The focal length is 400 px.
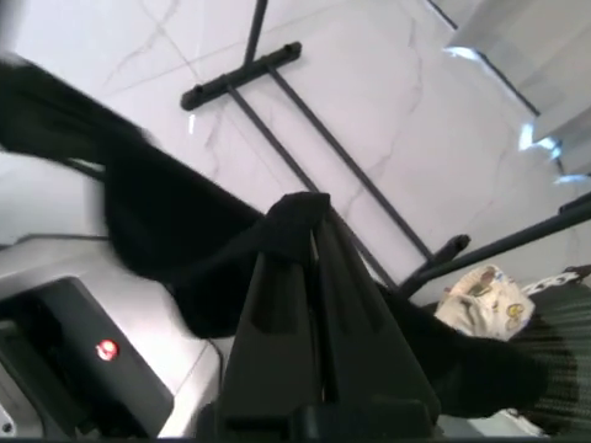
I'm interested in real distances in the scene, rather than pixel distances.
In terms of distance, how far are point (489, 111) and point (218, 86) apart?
0.88 metres

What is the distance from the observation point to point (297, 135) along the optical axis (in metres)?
1.09

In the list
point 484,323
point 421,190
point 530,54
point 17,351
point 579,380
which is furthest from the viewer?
point 530,54

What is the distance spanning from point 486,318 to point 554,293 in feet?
1.36

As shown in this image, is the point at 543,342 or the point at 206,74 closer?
the point at 543,342

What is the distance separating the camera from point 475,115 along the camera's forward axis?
51.61 inches

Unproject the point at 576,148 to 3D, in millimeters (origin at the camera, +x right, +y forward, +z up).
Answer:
(861, 1274, 225)

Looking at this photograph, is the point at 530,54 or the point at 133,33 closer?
the point at 133,33

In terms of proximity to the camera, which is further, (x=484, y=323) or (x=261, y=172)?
(x=261, y=172)

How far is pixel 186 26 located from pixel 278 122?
0.39 m

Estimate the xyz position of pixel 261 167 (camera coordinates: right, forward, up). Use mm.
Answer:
(-88, 1026, 138)

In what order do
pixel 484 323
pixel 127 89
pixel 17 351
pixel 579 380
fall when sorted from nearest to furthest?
pixel 17 351 < pixel 484 323 < pixel 579 380 < pixel 127 89

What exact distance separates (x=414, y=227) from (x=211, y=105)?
635 mm

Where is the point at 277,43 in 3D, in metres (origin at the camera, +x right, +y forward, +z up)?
(-0.055, 1.192, 0.533)

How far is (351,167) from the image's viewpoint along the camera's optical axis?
1.10m

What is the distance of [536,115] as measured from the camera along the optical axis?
1372 millimetres

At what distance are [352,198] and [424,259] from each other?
0.797 feet

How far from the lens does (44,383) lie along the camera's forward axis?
0.39 m

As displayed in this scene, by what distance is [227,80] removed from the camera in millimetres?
1047

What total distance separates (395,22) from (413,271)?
85.7cm

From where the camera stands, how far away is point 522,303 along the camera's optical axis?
525 millimetres

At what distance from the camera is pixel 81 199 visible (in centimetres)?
86.4

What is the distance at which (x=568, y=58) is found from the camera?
48.38 inches
